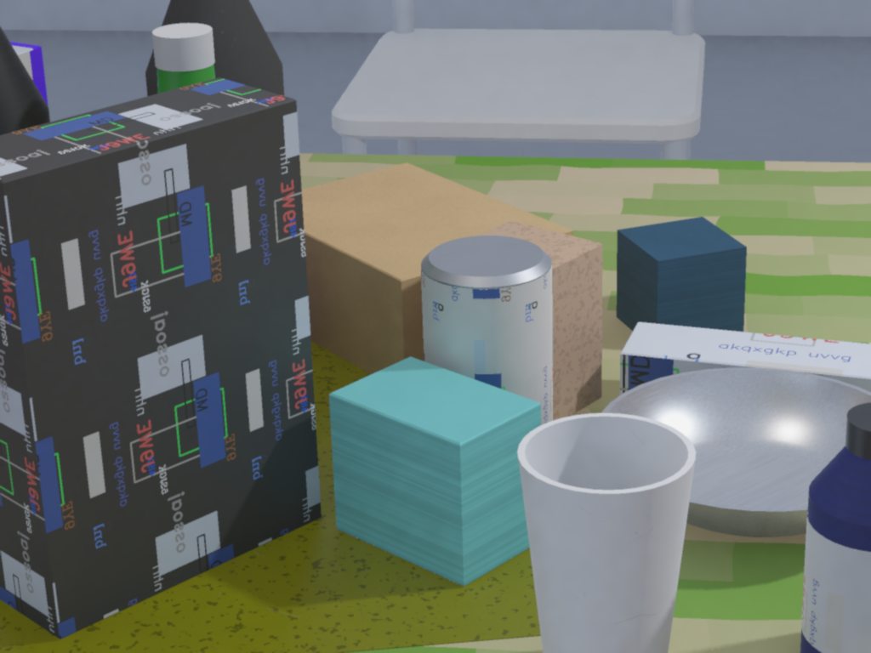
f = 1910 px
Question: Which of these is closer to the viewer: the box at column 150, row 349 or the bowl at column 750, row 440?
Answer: the box

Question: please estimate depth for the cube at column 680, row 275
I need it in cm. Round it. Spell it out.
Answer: one hundred thirteen centimetres

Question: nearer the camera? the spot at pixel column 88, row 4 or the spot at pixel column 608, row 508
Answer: the spot at pixel column 608, row 508

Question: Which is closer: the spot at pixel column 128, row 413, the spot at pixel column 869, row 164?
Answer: the spot at pixel column 128, row 413

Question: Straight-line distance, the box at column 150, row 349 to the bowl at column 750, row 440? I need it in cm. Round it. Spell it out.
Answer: thirty-four centimetres

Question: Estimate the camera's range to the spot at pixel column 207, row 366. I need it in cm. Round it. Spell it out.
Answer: eighty-nine centimetres

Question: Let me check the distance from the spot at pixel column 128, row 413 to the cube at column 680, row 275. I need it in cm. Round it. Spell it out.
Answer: forty centimetres

